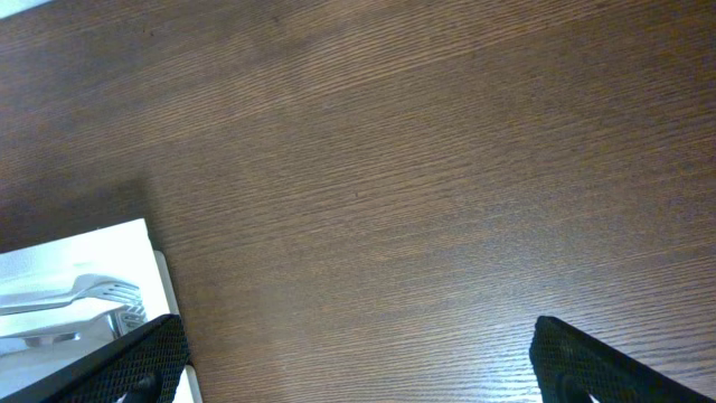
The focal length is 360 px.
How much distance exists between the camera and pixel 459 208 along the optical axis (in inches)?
11.01

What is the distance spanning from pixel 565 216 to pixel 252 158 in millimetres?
249

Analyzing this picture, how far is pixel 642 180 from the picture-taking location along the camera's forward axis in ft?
0.856

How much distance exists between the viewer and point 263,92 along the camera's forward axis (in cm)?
29.8

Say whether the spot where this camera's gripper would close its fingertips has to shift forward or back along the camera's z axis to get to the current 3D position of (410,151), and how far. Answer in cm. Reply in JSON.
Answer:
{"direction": "forward", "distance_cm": 18.9}

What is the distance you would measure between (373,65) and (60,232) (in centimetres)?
31.7

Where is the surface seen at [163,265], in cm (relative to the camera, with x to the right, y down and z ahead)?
(-16.1, 5.6, 30.5)

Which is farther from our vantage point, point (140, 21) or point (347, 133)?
point (140, 21)

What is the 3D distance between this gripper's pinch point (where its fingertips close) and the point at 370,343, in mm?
214

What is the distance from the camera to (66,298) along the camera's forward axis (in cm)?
32.3

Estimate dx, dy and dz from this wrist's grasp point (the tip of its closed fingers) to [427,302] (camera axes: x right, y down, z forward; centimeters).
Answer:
(5.8, 4.6, 19.0)

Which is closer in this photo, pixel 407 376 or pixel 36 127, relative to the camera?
pixel 407 376

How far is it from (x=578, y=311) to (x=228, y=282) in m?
0.278

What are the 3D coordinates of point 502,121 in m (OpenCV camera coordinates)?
(0.112, -0.059, 0.273)

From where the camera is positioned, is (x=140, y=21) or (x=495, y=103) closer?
(x=495, y=103)

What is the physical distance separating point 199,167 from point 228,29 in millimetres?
117

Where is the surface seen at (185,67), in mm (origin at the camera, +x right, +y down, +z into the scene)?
(-144, -113, 307)

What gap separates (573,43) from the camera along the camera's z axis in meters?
0.265

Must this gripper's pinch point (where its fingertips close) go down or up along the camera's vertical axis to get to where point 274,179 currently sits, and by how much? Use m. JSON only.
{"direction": "up", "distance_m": 0.052}

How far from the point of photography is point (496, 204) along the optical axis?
27.6cm

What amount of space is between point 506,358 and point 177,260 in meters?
0.282

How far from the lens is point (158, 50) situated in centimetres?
31.0

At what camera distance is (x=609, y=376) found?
0.066 meters

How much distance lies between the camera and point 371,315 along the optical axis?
0.957 ft

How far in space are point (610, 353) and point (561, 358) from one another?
0.013 meters
